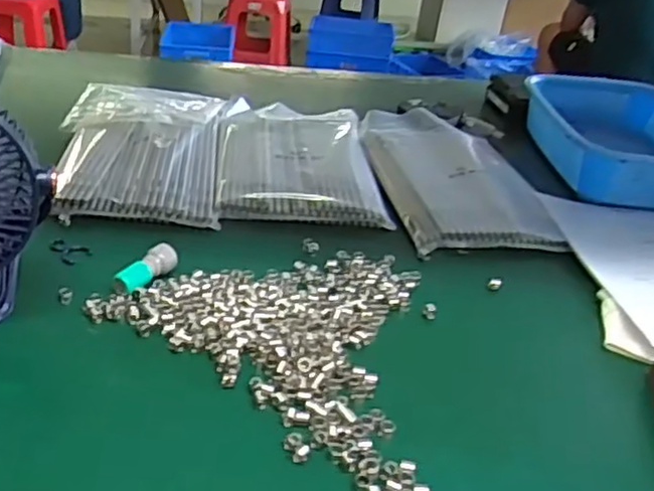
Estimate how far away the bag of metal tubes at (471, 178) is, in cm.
84.2
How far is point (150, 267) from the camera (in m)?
0.592
